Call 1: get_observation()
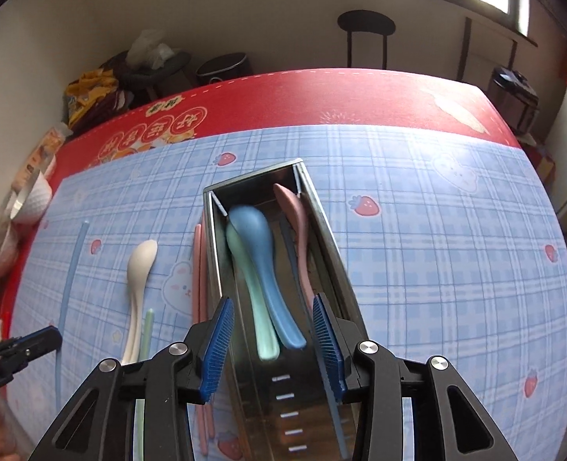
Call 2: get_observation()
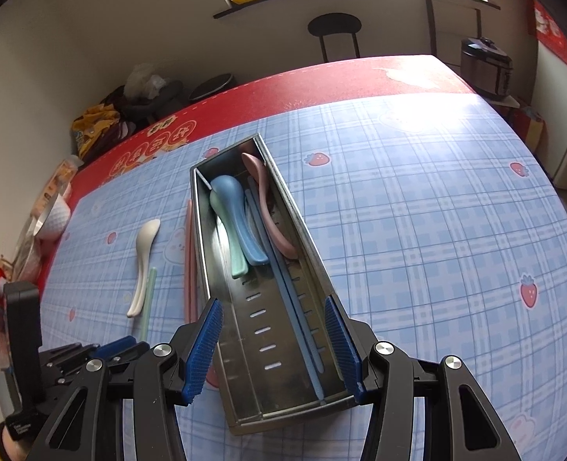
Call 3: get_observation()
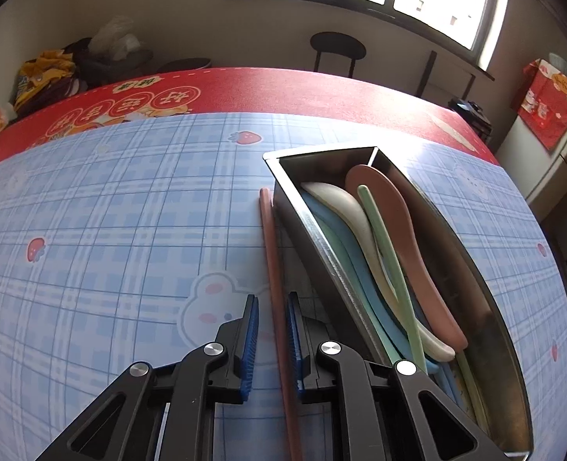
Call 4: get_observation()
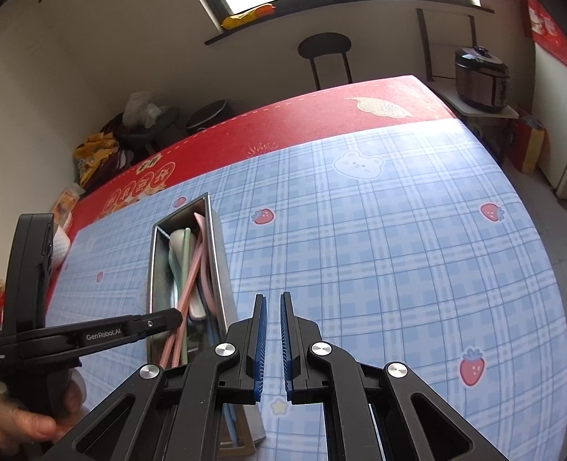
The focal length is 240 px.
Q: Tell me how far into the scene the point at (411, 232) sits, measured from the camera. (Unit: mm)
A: 212mm.
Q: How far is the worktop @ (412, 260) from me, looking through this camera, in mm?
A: 196mm.
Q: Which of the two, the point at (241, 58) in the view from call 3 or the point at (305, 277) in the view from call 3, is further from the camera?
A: The point at (241, 58) in the view from call 3.
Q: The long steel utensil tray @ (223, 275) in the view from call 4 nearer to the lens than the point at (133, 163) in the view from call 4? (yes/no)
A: Yes.
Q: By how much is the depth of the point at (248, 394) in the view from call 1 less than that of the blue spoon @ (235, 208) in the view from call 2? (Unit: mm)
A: 109mm.
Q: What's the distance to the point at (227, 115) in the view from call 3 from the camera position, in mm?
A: 246mm.
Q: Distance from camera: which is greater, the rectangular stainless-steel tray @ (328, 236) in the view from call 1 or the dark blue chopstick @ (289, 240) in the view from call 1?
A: The dark blue chopstick.
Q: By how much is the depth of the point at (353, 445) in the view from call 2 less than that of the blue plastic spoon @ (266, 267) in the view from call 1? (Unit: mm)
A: 81mm.
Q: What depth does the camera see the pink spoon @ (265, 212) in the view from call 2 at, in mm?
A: 227mm.
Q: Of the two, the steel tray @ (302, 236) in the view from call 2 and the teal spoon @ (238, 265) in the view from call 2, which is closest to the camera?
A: The steel tray.
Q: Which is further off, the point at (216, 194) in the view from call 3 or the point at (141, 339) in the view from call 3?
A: The point at (216, 194) in the view from call 3.
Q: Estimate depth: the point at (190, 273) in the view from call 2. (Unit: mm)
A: 239mm.
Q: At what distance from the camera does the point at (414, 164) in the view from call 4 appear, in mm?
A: 259mm.
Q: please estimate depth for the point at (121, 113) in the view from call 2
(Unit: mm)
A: 864mm.
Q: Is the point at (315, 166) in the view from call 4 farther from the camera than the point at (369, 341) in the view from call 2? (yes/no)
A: Yes.
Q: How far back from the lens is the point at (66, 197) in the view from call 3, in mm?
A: 156mm.
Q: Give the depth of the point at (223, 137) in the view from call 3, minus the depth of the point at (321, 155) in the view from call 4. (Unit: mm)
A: -107mm.
